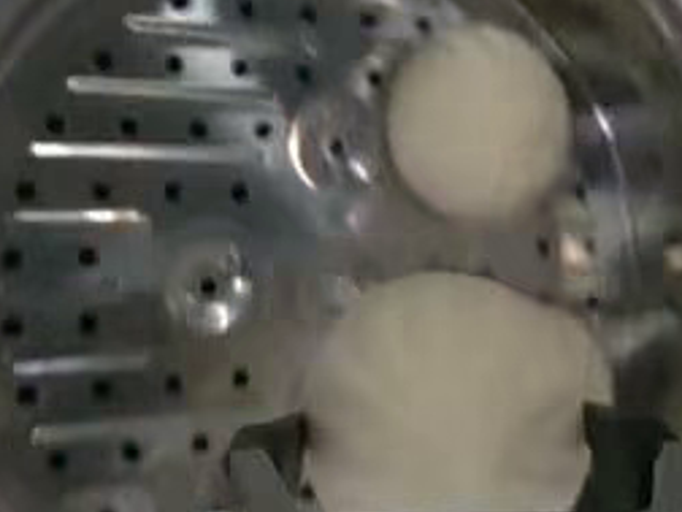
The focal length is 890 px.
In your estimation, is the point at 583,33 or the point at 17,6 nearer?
the point at 17,6

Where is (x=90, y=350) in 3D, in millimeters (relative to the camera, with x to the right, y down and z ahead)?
(-87, 33, 320)

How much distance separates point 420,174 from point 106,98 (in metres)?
0.119

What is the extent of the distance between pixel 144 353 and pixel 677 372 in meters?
0.214

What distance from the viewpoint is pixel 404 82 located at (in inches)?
13.67

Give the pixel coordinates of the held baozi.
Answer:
(450,391)

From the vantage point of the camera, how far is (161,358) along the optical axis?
0.329 metres

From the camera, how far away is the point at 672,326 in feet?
1.228

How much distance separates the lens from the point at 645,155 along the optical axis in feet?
1.204

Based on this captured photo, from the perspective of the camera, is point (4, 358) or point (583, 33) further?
point (583, 33)

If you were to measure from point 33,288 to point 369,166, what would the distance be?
0.132 metres

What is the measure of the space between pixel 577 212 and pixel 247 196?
147 millimetres

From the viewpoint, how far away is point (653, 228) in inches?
14.86

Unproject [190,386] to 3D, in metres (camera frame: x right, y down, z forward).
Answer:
(-0.054, 0.047, 0.333)

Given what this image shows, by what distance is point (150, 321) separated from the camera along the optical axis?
1.073 feet

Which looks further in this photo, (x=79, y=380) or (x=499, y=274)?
(x=499, y=274)

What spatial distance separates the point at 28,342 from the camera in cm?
31.2

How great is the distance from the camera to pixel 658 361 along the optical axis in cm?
37.4
